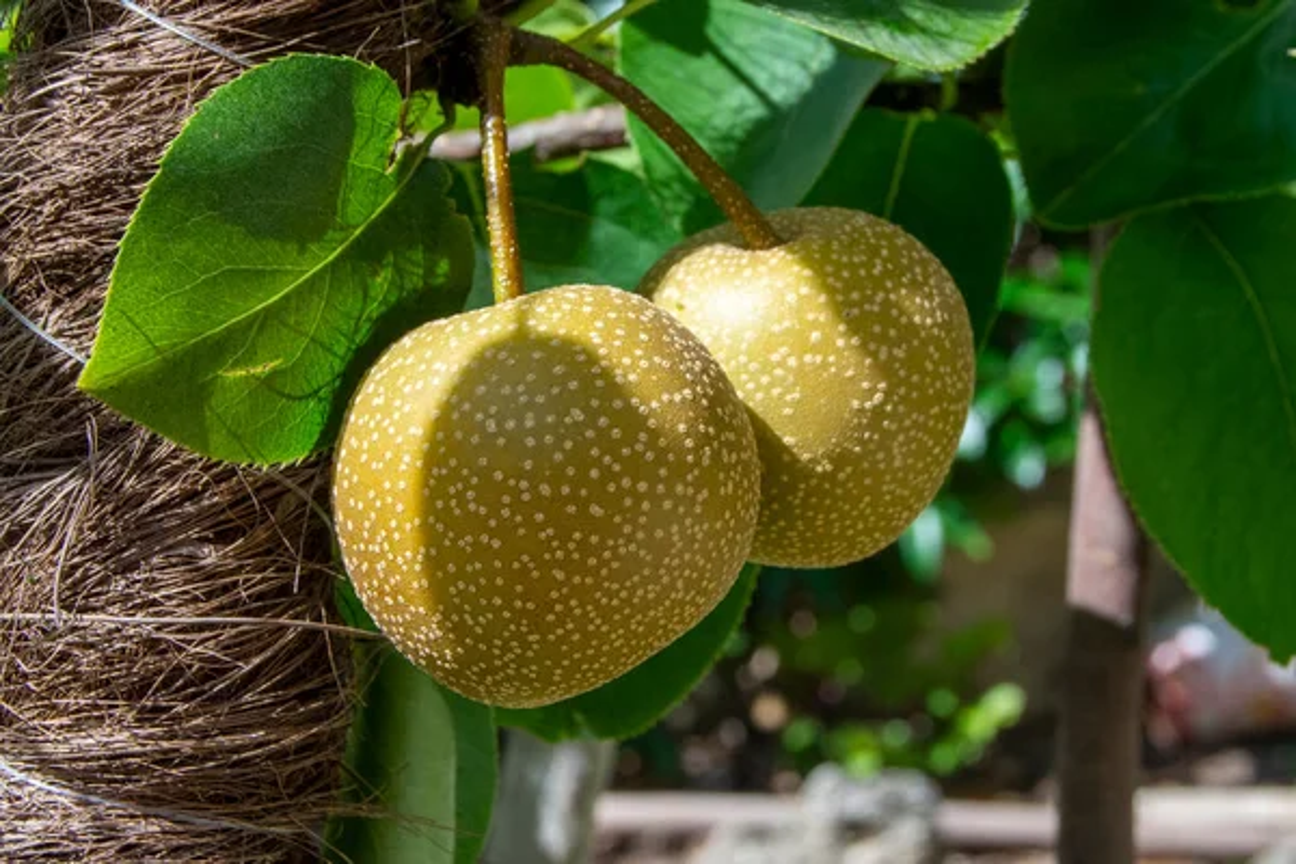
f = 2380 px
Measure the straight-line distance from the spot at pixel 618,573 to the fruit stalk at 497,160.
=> 8.4 cm.
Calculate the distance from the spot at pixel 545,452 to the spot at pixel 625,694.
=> 15.0 cm.
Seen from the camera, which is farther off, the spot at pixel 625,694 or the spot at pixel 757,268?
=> The spot at pixel 625,694.
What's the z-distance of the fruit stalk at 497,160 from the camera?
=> 42.4 cm.
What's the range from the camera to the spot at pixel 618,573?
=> 38.5 cm.
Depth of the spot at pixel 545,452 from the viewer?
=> 38.0 cm.
